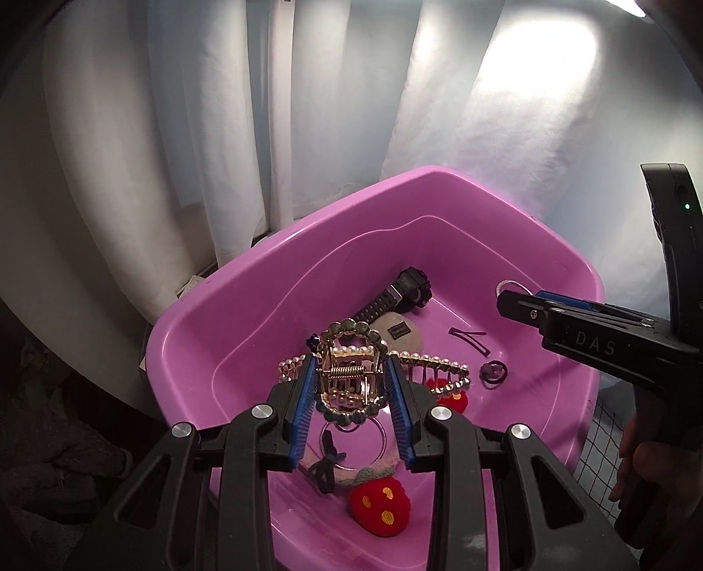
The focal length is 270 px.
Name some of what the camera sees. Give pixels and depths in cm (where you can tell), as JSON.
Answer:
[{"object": "black watch", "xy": [395, 294], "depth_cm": 32.7}, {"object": "pink plastic basin", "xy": [263, 259]}, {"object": "black hair tie", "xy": [325, 465]}, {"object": "pearl hair comb", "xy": [439, 369]}, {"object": "dark hairpin", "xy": [468, 338], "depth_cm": 34.0}]

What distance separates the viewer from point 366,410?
10.5 centimetres

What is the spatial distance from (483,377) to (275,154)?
1.341ft

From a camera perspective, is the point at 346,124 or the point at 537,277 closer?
the point at 537,277

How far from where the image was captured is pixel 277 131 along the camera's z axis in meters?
0.307

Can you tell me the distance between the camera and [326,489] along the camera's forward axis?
7.95 inches

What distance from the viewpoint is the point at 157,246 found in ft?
1.078

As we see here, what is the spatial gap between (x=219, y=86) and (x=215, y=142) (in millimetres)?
68

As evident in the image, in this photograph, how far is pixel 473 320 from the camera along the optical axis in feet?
1.126

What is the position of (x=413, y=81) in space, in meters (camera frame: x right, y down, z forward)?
(0.081, -0.282, 0.269)

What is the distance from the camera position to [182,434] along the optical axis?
0.197ft

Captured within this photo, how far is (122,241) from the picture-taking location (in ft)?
0.758

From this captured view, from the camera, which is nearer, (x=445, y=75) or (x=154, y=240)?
(x=445, y=75)

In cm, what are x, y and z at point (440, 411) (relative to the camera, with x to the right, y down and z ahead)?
(2.7, 3.7, 7.5)

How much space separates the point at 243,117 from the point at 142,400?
0.621 m

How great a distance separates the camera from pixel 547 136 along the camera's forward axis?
0.616ft

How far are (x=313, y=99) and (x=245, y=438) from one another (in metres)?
0.398

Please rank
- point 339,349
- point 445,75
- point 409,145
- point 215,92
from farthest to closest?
point 409,145
point 445,75
point 215,92
point 339,349
